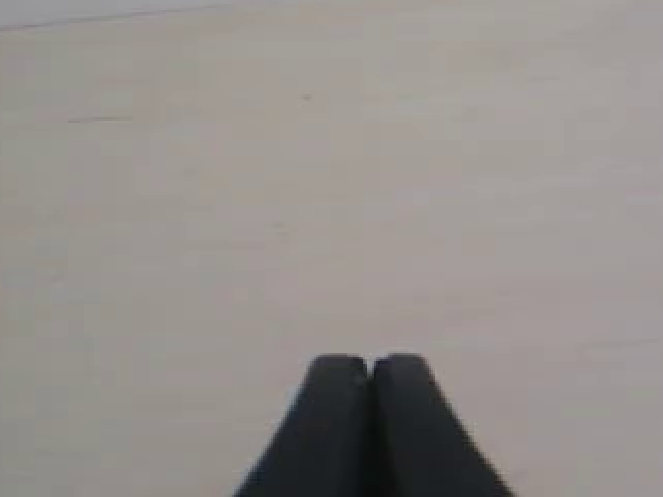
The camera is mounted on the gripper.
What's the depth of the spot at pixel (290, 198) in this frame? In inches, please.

Estimated at 19.0 inches.

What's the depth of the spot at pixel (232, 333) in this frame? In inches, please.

Estimated at 16.1 inches.

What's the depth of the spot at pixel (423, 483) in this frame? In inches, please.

Estimated at 3.5 inches.

